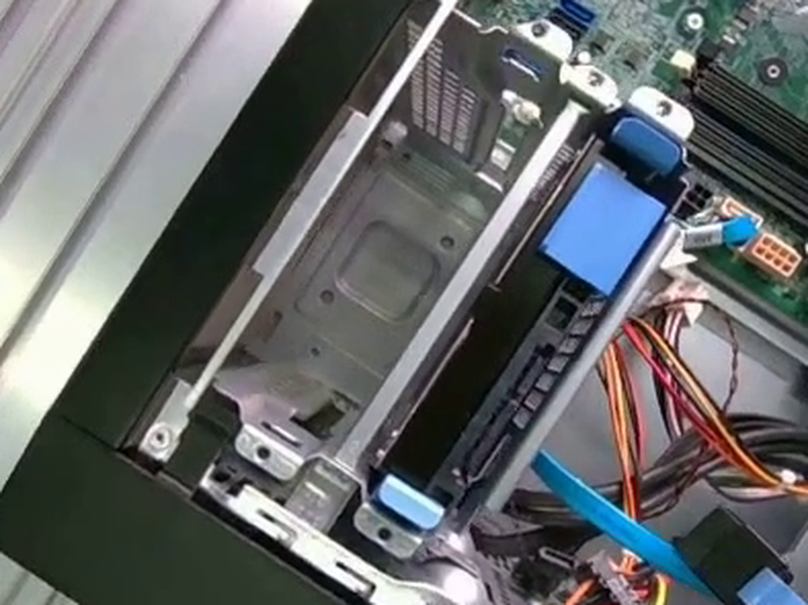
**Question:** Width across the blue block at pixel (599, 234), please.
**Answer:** Just about 21 mm.

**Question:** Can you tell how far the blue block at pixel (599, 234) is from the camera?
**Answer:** Somewhere near 201 mm.

